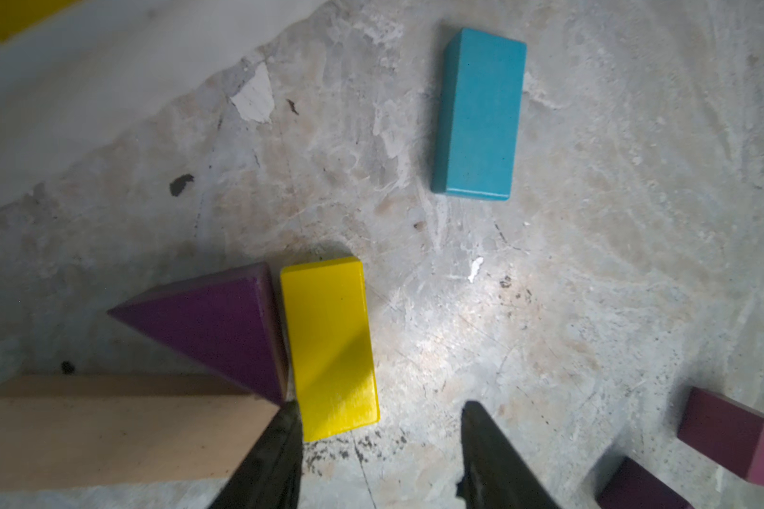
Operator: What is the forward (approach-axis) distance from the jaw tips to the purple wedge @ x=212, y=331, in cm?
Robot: Estimated 1.1 cm.
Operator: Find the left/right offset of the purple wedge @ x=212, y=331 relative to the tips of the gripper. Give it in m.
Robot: About 0.050 m left, I think.
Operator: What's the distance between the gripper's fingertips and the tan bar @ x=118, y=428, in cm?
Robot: 8.8 cm, roughly.
